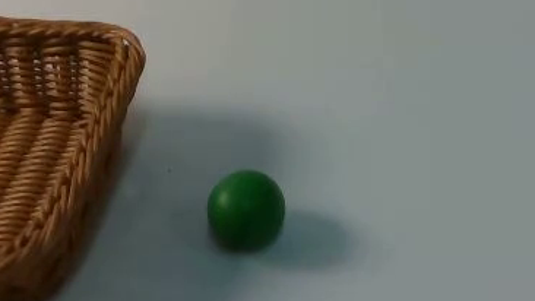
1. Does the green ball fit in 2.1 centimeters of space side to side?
no
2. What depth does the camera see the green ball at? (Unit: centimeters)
approximately 48.7 centimeters
